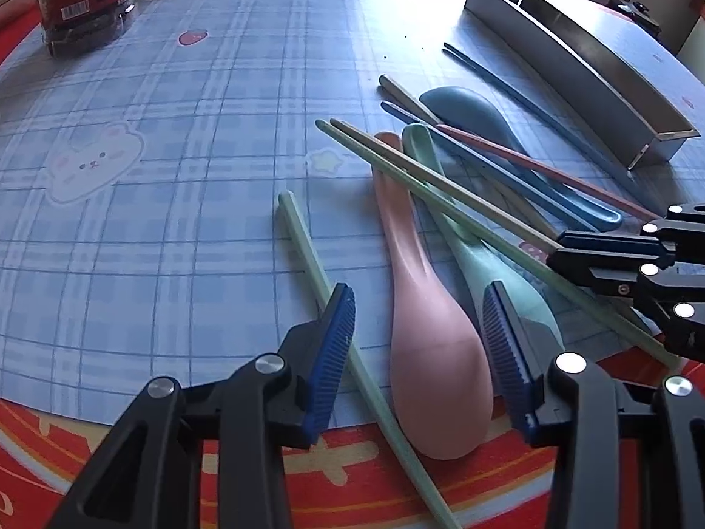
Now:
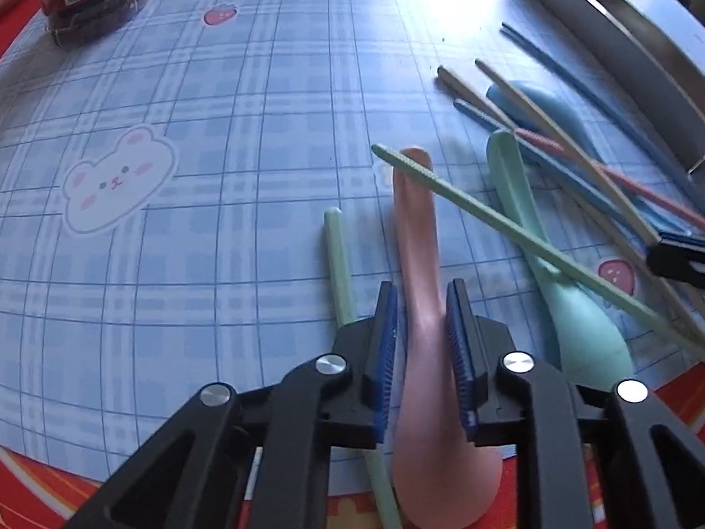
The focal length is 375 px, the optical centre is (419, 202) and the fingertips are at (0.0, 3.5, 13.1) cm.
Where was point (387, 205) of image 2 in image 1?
[315, 185]
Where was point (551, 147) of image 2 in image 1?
[474, 141]
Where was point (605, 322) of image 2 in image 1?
[533, 295]
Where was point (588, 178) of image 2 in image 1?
[507, 166]
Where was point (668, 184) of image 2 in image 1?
[604, 179]
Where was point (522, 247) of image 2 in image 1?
[436, 223]
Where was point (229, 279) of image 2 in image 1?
[175, 238]
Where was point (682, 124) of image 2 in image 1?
[619, 125]
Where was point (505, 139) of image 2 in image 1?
[418, 131]
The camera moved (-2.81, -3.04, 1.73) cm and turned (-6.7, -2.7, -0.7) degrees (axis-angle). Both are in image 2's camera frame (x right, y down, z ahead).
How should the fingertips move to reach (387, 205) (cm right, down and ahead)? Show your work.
Match in image 1: (315, 185)
Lens distortion: small
With the camera's turn undone = (315, 185) rotated by (6.7, 2.7, 0.7) degrees = (333, 140)
Parallax in y = 140 - 205 = -65 px
Pixels from centre = 140 - 202 = -62 px
Depth = (focal length * move down - pixels from centre * move ahead) / parallax = (375 * (-3.04) - (-62) * 1.73) / (-65) = (-1140 - (-107.26)) / (-65) = -1032.74 / (-65) = 15.9 cm
Right of the camera = (x - centre x) * depth / focal length = (387 - 419) * 15.9 / 375 = -1.4 cm
Down from the camera = (y - centre y) * depth / focal length = (205 - 202) * 15.9 / 375 = 0.1 cm
From the fingertips = (right, down, depth) - fingertips = (-1.4, 0.1, 15.9) - (0.0, 3.5, 13.1) = (-1.4, -3.4, 2.8) cm
Between the fingers? no
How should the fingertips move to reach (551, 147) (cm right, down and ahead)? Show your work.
Match in image 1: (474, 141)
Lens distortion: too large to triangulate
Depth ~ 18.1 cm
Right of the camera ~ 6.7 cm
Down from the camera ~ -2.8 cm
From the fingertips = (right, down, depth) - fingertips = (6.7, -2.8, 18.1) - (0.0, 3.5, 13.1) = (6.7, -6.3, 5.0) cm
Between the fingers? no
